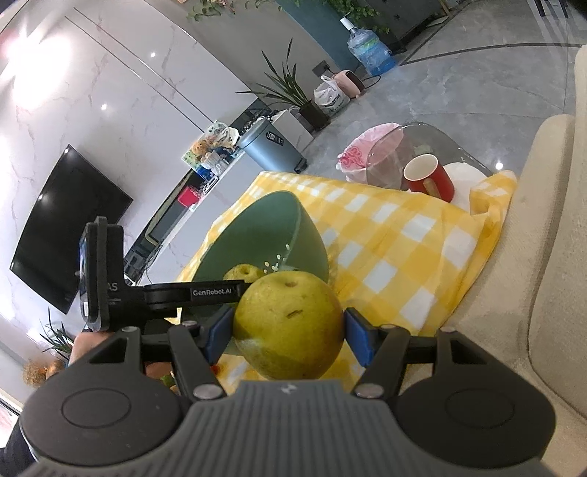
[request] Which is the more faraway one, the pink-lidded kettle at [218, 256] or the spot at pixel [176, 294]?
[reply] Not visible
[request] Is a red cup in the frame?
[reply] Yep
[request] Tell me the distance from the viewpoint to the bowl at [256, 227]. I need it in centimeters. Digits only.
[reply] 36.0
